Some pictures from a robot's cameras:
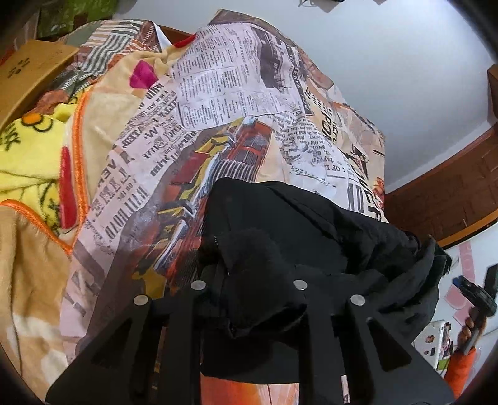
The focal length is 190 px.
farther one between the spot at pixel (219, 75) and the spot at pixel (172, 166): spot at pixel (219, 75)
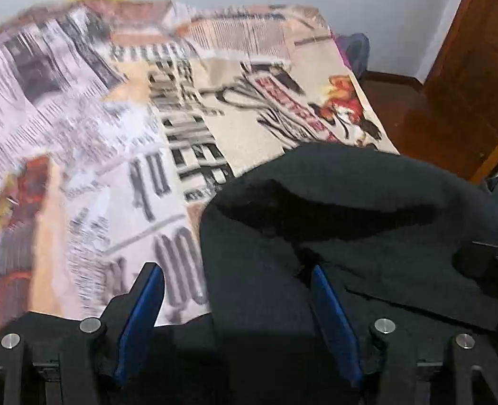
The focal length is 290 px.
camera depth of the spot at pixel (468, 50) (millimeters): 1316
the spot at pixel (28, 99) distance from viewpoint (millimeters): 293
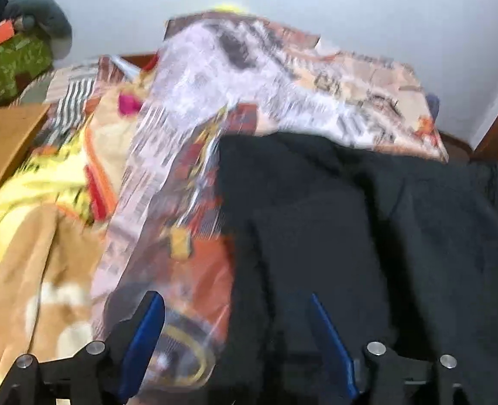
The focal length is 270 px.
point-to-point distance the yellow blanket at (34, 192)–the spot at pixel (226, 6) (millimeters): 1273
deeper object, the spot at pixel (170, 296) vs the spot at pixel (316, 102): spot at pixel (316, 102)
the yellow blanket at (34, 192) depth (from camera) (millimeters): 240
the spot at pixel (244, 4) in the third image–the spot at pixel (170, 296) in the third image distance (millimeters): 1357
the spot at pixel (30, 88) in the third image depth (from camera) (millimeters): 625
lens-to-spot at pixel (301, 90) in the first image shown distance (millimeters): 378
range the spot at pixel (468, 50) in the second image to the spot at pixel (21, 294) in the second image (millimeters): 2293
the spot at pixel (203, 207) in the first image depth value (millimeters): 213
